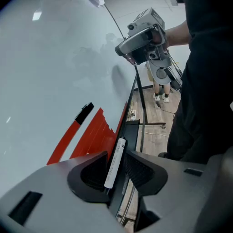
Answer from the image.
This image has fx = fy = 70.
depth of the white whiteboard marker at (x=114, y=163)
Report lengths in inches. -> Estimated at 5.0 inches.
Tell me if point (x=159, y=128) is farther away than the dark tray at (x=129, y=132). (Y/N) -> Y.
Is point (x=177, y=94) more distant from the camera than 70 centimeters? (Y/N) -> Y.
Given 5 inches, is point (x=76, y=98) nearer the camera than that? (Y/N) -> Y.
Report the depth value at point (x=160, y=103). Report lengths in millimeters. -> It's roughly 1218 millimeters from the lens.
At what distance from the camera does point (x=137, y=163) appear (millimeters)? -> The camera is 77 millimeters from point (x=137, y=163).
